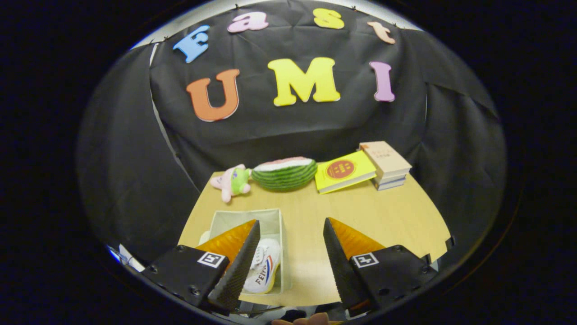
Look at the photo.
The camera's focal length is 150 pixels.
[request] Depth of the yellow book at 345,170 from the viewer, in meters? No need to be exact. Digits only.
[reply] 0.63
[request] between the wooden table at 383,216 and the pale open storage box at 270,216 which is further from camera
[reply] wooden table
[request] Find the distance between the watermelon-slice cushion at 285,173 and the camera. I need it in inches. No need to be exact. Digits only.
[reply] 23
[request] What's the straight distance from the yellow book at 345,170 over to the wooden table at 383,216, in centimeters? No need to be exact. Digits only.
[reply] 30
